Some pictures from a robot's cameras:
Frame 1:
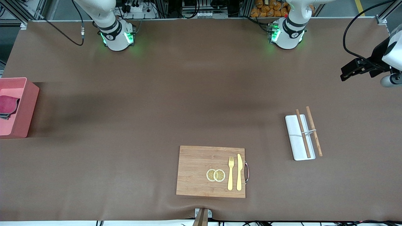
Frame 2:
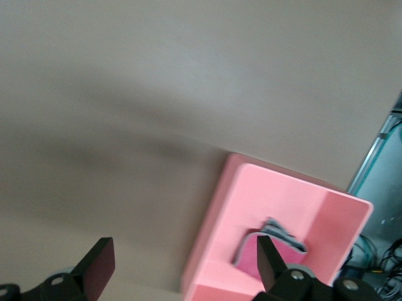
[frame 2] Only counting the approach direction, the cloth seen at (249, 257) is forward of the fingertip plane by 319 mm.
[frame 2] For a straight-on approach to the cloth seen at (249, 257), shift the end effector 112 mm right and 200 mm down.
